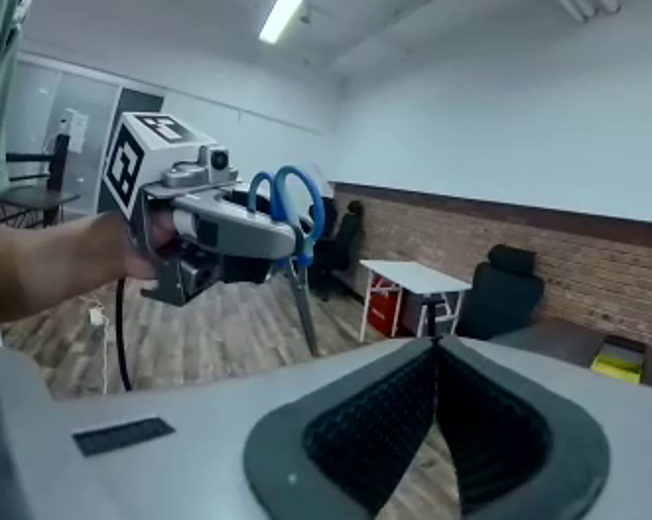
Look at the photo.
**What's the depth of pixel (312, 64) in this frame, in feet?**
11.9

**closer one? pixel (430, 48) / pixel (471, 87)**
pixel (471, 87)

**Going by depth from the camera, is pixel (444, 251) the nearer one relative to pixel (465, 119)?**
No.

